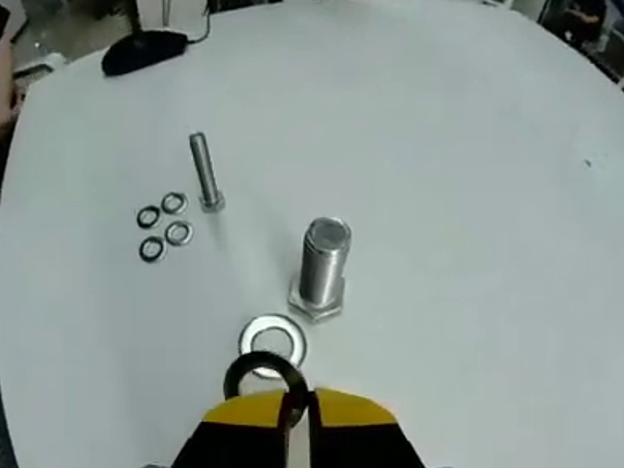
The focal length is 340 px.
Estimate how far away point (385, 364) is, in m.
0.171
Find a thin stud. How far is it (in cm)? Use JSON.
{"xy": [206, 171], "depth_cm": 19.6}
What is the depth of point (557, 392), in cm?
15.3
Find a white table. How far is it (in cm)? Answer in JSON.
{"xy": [519, 179], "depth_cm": 25.3}
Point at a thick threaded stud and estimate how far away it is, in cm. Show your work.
Pixel: (319, 264)
Endpoints: (300, 264), (343, 271)
Span in pixels = √((343 - 300)² + (271 - 264)²) = 44 px
Real span ≈ 1.9 cm
Distance from the camera = focal length · real span / span in pixels = 340 · 1.9 / 44 = 14.7 cm
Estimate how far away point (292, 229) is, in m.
0.218
